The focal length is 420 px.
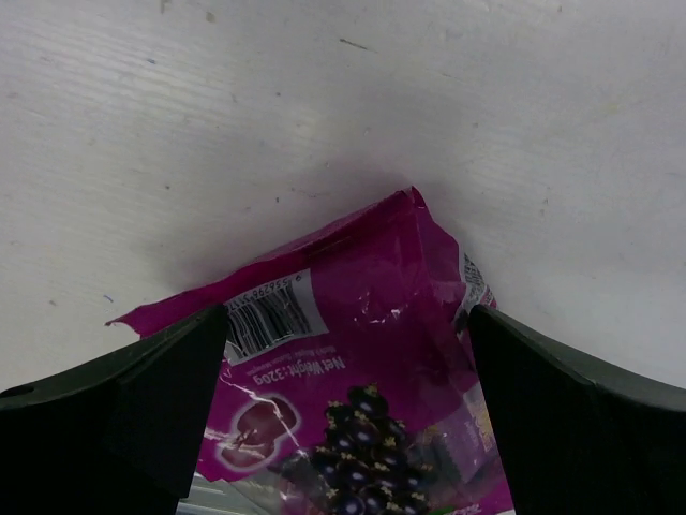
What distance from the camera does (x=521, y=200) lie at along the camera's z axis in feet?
0.557

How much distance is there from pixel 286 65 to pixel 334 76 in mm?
17

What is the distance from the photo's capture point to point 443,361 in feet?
0.459

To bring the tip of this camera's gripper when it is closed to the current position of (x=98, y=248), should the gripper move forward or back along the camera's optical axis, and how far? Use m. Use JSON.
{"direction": "forward", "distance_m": 0.043}

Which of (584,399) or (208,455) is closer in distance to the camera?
(584,399)

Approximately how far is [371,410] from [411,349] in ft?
0.101

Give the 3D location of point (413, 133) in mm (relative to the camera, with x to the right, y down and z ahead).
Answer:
(23, -49, 157)

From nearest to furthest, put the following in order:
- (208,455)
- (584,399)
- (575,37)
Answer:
(584,399) < (575,37) < (208,455)

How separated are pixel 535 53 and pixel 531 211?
6.0cm

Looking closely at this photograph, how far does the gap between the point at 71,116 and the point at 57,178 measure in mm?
30

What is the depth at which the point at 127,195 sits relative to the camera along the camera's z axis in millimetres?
176

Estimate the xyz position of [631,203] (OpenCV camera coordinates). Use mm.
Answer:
(113, -25, 168)

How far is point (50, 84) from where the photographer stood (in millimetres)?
152

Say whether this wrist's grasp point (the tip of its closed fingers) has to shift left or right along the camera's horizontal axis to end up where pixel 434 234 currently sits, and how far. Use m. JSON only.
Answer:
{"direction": "right", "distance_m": 0.031}

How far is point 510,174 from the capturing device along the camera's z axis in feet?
0.536

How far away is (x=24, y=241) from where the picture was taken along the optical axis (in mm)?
192

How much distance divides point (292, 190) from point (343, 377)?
7.7 centimetres

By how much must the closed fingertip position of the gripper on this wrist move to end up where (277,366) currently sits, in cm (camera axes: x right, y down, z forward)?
(-2.5, 1.8, 0.1)

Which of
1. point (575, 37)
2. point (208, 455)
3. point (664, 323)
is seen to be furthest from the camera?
point (664, 323)

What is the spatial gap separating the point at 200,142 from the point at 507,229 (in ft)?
0.423

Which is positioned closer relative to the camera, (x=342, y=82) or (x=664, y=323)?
(x=342, y=82)

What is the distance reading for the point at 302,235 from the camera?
0.600 feet

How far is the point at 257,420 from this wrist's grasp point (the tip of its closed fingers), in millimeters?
56

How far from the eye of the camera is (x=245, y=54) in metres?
0.144

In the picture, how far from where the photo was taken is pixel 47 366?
0.240 meters

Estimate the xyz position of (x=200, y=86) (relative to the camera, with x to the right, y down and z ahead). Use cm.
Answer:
(-5.4, -6.4, 15.1)
